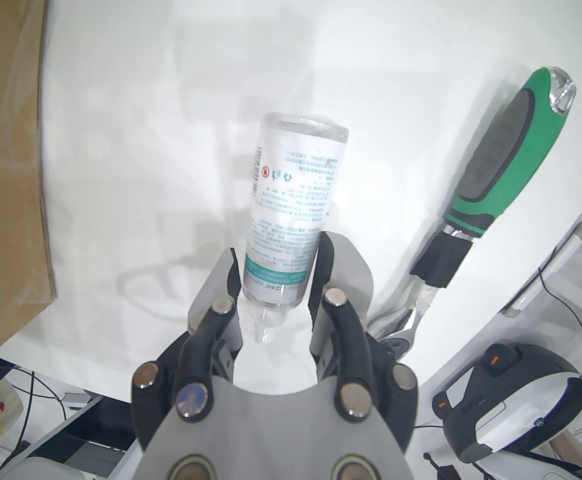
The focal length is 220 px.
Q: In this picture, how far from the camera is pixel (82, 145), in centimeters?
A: Somewhere near 12.3 centimeters.
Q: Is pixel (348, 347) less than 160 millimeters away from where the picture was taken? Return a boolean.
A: true
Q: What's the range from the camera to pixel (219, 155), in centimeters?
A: Its depth is about 12.6 centimeters.
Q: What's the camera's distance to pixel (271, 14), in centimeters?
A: That's 9.5 centimeters.
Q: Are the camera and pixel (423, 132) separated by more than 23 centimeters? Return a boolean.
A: false
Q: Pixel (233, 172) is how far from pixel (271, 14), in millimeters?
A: My estimate is 79 millimeters.
